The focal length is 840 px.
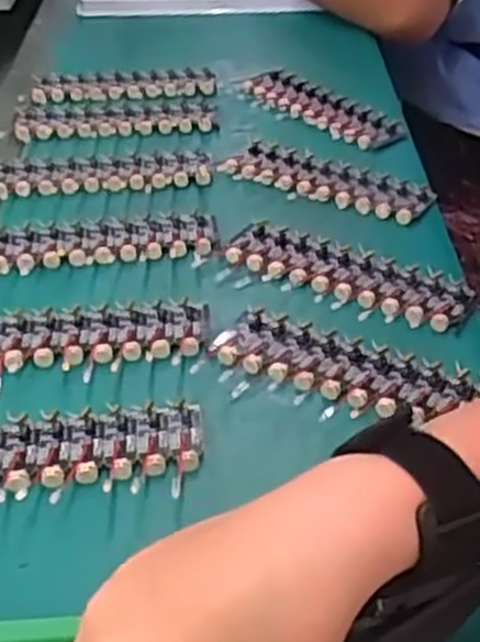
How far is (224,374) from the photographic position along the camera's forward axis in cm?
45.7

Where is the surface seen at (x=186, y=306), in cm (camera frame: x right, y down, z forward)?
(-3.1, -0.9, 50.5)

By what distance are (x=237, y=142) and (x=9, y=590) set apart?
0.411 meters

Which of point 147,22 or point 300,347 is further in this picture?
point 147,22

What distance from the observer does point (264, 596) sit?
24.9cm

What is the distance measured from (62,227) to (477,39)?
59.7 centimetres

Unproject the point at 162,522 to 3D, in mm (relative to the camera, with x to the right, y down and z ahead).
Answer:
(-35, 93, 395)

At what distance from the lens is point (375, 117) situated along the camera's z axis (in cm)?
67.7

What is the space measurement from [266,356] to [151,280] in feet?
0.331

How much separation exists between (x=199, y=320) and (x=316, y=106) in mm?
290

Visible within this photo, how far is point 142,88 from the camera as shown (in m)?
0.743

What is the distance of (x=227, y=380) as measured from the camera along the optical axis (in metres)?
0.451

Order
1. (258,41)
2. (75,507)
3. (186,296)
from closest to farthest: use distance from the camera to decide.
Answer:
(75,507), (186,296), (258,41)

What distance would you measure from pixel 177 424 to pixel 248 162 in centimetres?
26.7

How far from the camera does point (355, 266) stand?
0.526 meters

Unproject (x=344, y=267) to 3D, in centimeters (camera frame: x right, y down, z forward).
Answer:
(6.6, -3.3, 52.5)

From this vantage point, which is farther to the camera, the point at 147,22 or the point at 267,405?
the point at 147,22

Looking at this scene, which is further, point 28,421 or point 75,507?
point 28,421

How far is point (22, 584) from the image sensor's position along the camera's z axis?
1.214 feet

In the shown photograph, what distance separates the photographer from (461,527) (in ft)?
0.869

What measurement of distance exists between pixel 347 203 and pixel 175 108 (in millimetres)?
213

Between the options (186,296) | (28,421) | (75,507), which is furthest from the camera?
(186,296)

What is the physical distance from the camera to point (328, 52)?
837 millimetres
